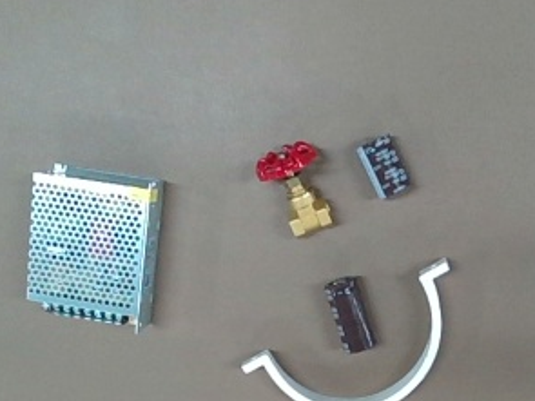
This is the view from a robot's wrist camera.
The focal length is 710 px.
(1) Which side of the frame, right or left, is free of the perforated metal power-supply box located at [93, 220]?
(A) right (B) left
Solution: (A) right
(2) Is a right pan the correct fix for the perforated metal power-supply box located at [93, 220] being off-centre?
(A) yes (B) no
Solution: (B) no
